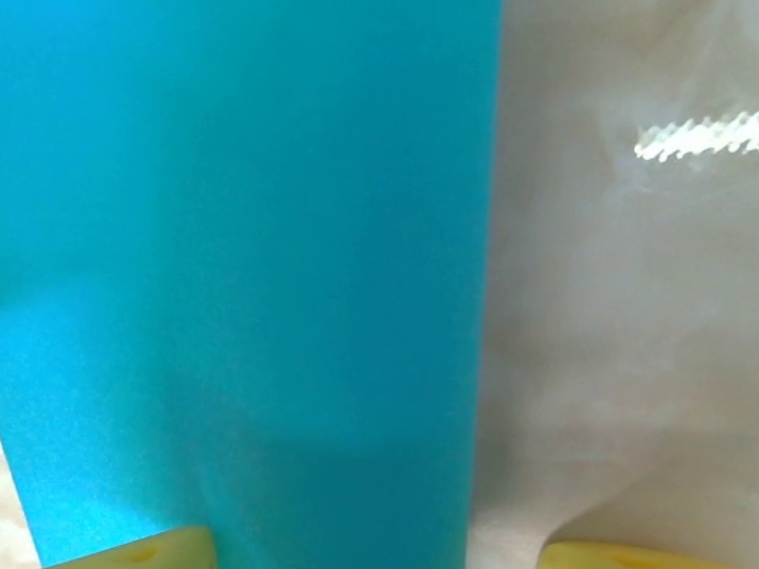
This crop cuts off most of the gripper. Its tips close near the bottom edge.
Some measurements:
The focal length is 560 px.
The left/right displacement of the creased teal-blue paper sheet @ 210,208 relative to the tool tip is 2.3 centimetres left.
